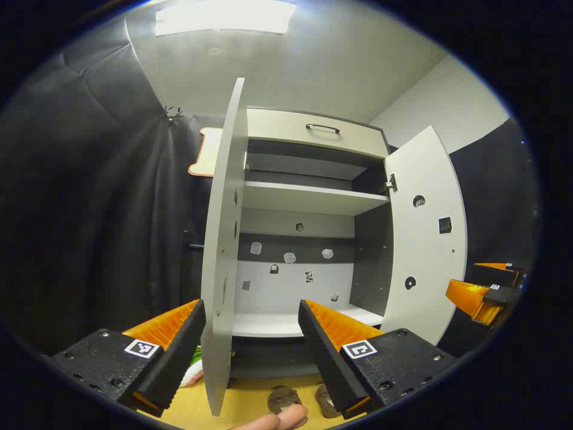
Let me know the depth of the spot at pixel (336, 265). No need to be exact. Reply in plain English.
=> Estimated at 72 cm.
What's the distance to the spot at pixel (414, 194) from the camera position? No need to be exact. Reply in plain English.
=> 43 cm or so.
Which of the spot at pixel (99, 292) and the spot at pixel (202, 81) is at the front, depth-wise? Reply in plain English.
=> It's the spot at pixel (99, 292).
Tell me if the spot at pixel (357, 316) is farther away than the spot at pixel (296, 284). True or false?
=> False
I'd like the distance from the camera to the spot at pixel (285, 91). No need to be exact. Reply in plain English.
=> Close to 159 cm.
